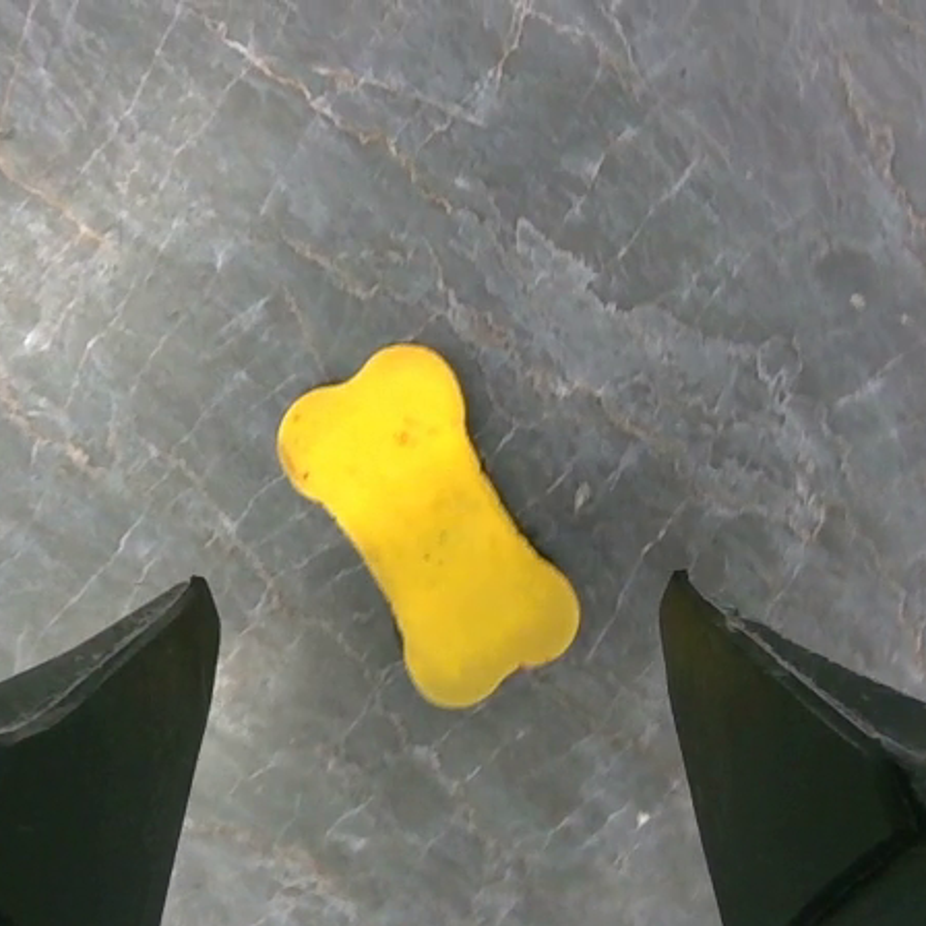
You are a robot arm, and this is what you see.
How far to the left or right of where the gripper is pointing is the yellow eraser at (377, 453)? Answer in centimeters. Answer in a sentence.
With respect to the gripper tips, the lateral displacement of the yellow eraser at (377, 453) is 1.2 centimeters to the left.

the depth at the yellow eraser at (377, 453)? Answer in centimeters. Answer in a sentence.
The image puts the yellow eraser at (377, 453) at a depth of 17.6 centimeters.

